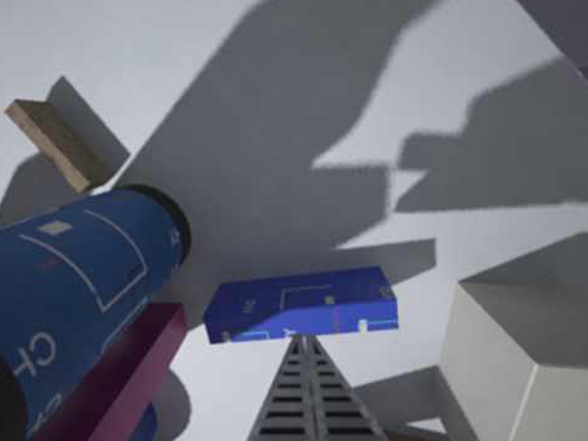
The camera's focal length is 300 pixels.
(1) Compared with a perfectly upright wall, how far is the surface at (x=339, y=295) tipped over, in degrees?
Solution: 0
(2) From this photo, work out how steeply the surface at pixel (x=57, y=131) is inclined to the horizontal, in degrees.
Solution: 90
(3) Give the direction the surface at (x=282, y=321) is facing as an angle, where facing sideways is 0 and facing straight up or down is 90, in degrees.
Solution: 90
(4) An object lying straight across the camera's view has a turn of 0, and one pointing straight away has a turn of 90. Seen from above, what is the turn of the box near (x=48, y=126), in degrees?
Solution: 53
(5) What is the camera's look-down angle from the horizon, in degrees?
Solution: 72
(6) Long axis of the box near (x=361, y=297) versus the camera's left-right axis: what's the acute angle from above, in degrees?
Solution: 8
